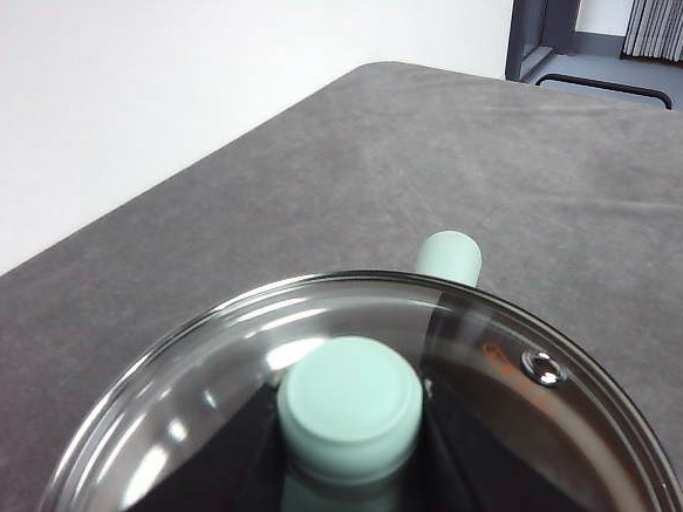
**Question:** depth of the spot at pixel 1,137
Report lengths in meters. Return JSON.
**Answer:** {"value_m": 0.427}

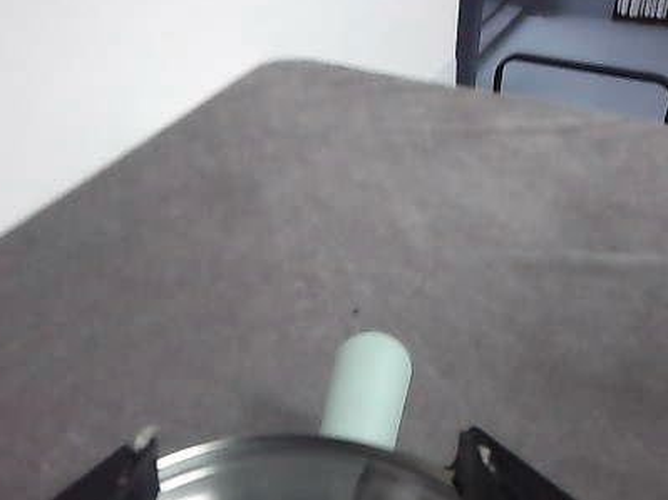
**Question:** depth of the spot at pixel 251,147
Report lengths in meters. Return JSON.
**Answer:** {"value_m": 0.698}

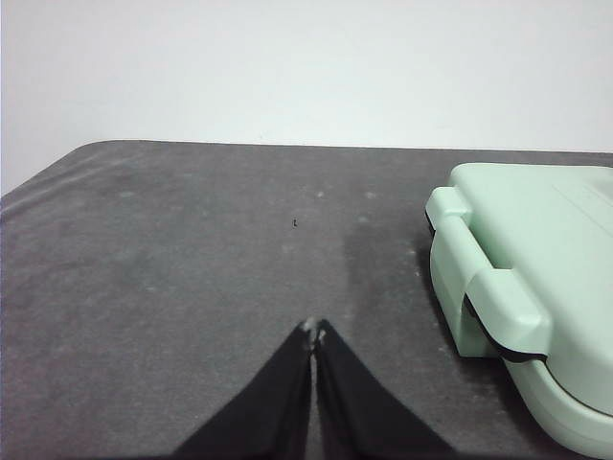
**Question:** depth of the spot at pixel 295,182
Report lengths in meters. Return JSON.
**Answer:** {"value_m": 0.583}

